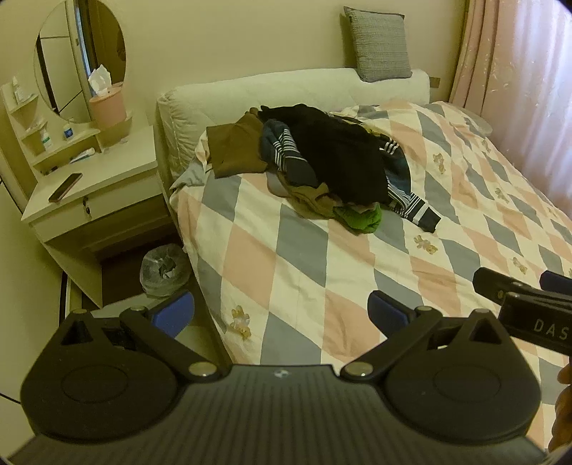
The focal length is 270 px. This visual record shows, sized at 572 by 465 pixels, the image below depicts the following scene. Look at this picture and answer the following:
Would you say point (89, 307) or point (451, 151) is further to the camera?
point (89, 307)

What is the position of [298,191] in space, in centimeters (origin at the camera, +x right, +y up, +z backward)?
(4.0, 10.1, -63.8)

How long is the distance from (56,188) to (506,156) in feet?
8.02

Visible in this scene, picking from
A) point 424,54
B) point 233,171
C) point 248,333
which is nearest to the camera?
point 248,333

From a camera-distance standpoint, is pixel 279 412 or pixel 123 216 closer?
pixel 279 412

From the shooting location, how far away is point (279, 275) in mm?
556

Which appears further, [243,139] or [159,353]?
[243,139]

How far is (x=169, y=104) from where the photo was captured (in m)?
0.85

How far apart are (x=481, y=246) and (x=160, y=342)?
2.739 ft

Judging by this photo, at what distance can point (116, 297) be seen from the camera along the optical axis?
3.798 feet

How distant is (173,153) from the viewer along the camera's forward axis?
39.79 inches

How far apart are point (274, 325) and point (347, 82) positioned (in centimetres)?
104.1

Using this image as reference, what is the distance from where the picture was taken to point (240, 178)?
2.333ft

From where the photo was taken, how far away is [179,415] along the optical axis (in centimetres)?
4.4

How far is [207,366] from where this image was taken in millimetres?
63

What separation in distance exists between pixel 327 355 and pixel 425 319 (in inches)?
16.33

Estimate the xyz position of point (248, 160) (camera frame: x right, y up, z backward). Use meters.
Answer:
(-0.091, 0.201, -0.717)

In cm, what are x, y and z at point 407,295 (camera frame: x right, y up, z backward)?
(27.6, -13.5, -53.5)

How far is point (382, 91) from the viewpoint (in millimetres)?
1098

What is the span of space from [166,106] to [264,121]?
16.51 inches

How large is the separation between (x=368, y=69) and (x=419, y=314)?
1.28 metres

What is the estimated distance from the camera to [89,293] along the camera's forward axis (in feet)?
3.33

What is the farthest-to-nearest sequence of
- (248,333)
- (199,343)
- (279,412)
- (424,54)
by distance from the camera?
(424,54) → (199,343) → (248,333) → (279,412)
